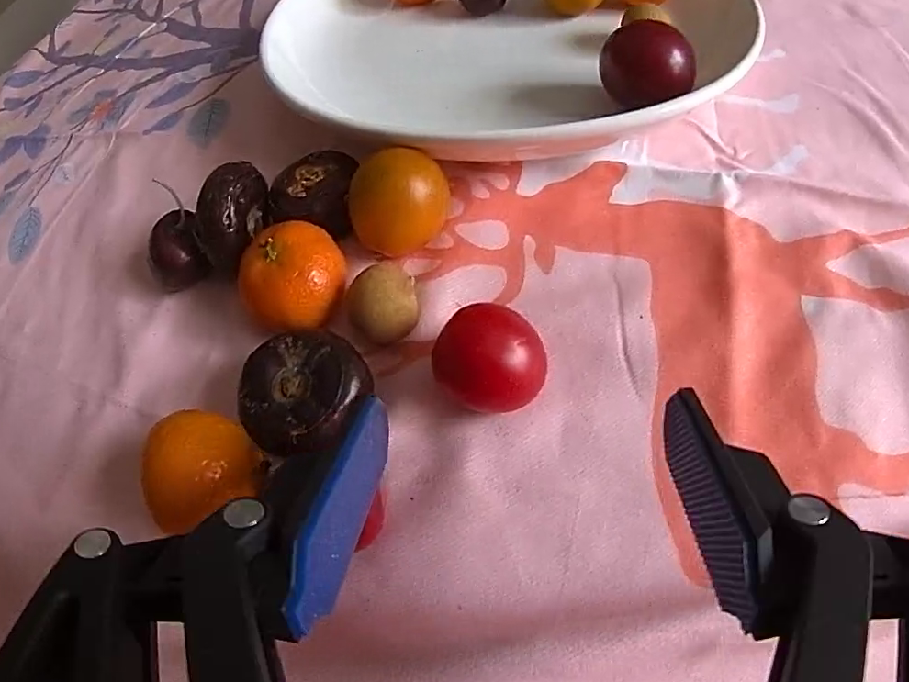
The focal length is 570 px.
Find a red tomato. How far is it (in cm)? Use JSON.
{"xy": [488, 356], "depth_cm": 15.0}
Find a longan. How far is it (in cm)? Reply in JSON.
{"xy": [383, 303], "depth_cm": 16.8}
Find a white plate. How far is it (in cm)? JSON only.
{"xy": [353, 81], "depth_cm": 26.1}
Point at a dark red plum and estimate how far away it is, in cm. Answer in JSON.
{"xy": [646, 62], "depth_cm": 21.5}
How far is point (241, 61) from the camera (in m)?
0.30
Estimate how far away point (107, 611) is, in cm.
4.8
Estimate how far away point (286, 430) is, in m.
0.14
